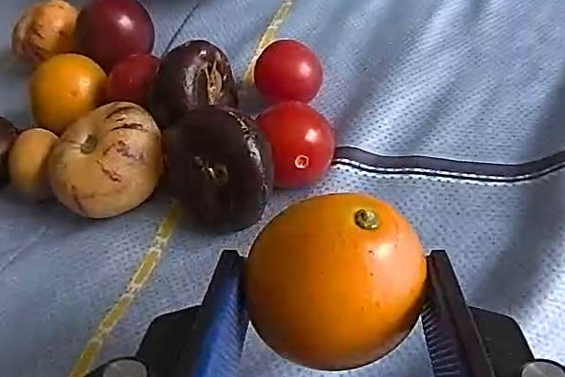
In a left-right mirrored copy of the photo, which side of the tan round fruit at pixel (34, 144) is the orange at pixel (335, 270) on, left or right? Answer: left
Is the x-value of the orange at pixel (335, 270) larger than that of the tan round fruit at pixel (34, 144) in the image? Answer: yes
